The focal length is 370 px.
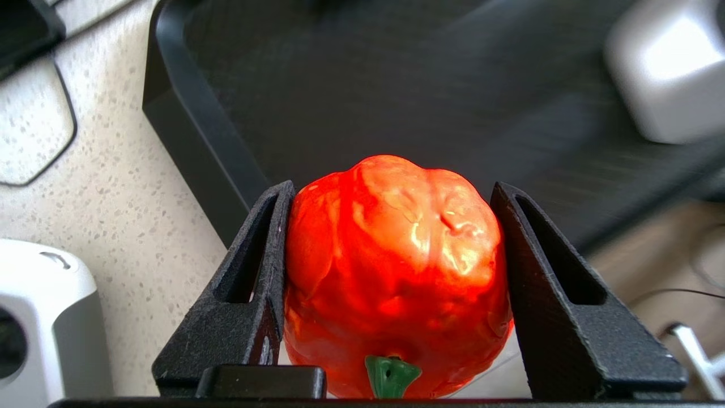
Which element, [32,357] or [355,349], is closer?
[355,349]

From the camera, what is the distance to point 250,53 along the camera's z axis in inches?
10.02

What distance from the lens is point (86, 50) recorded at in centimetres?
26.5

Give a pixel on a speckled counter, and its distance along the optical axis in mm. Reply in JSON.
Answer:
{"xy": [131, 187], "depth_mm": 259}

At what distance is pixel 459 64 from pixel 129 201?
0.250 m

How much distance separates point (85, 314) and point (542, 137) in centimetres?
32.1

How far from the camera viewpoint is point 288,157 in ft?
0.820

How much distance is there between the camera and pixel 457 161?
24.6 centimetres

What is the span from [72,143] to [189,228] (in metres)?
0.106

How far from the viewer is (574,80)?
24.7 cm

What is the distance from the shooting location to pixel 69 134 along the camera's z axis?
10.29 inches

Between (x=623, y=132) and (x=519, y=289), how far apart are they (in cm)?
21.5

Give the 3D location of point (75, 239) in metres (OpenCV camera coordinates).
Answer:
(-0.202, 0.024, 0.257)

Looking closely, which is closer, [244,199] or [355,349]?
[355,349]

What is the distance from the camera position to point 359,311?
3.42 inches

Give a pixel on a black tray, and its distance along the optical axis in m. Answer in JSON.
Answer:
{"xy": [187, 124], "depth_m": 0.233}

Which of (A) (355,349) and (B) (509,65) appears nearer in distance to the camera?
(A) (355,349)

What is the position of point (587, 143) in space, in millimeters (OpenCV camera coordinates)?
(152, -42, 245)

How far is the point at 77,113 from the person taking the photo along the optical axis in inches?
10.34
